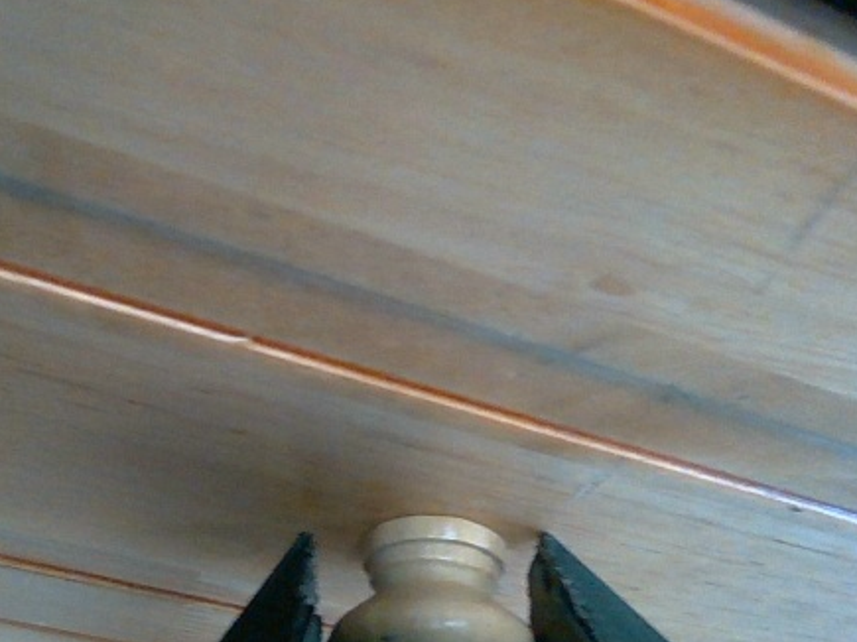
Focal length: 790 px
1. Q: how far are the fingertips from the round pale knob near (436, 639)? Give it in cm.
1.7
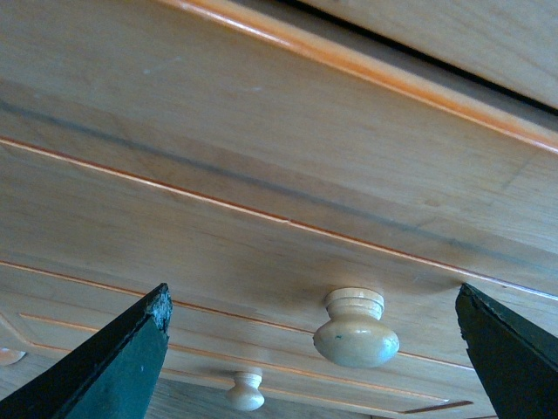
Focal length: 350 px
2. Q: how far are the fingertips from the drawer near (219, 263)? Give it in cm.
2.7
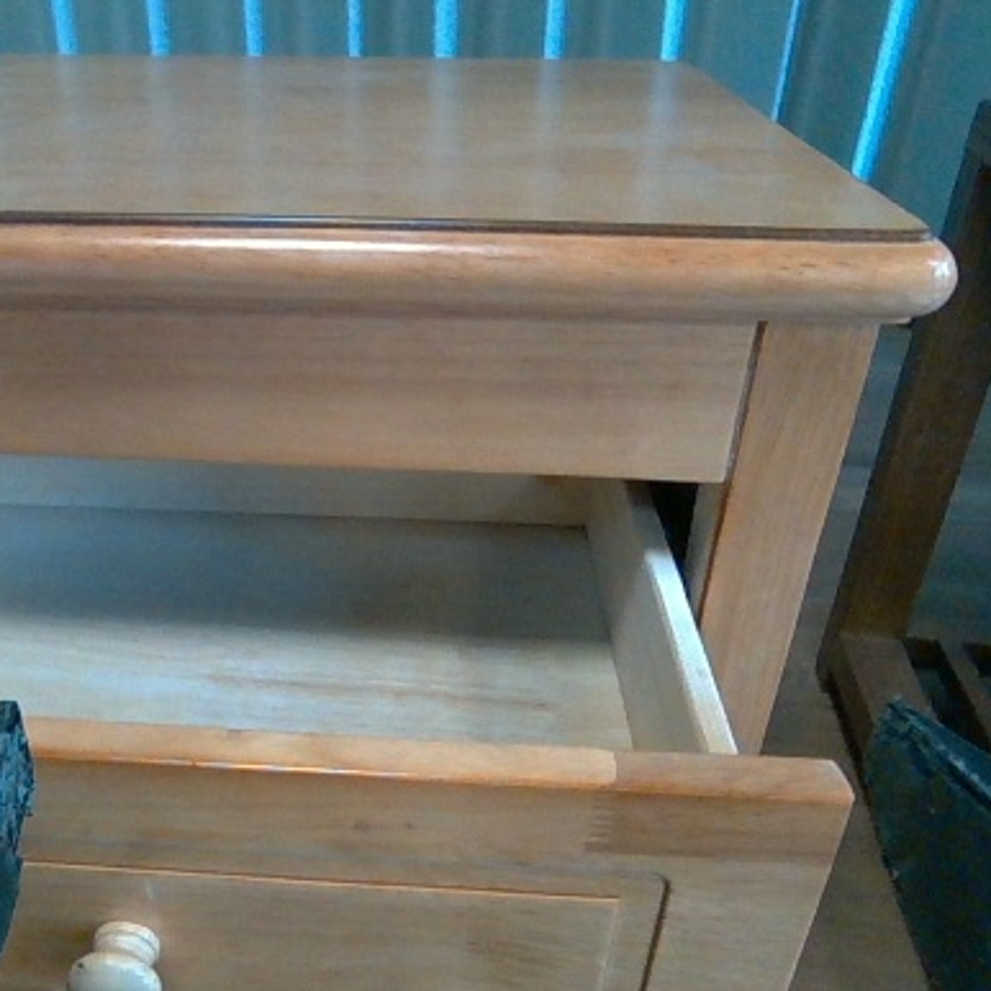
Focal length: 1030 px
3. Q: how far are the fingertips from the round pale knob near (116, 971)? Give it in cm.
21.4
